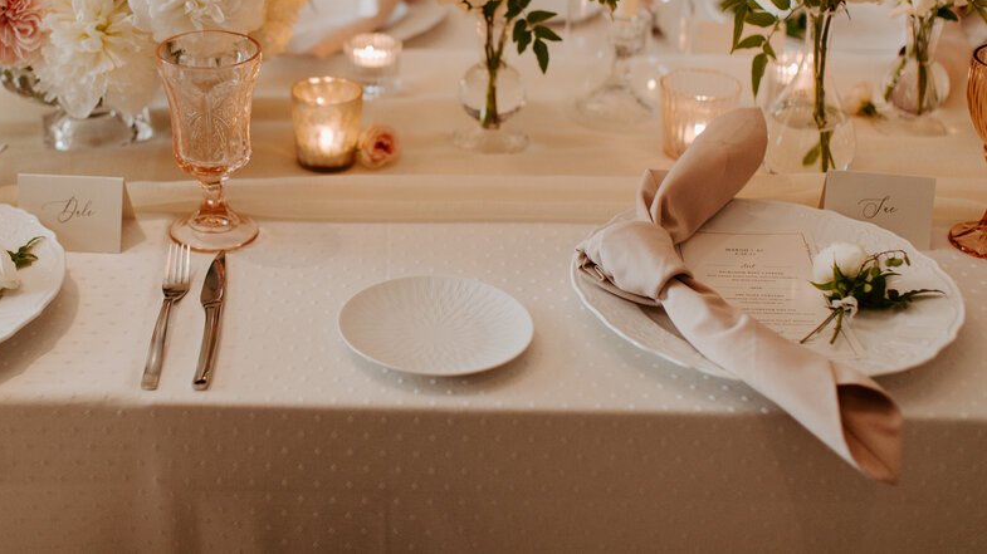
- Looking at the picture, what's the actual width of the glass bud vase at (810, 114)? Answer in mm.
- 69 mm
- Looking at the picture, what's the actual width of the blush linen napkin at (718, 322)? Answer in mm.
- 144 mm
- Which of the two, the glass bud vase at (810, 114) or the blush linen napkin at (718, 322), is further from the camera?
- the glass bud vase
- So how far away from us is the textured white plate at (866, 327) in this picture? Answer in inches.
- 46.8 in
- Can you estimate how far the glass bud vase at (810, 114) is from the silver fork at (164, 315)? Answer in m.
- 0.570 m
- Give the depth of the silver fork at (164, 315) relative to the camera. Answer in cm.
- 122.4 cm
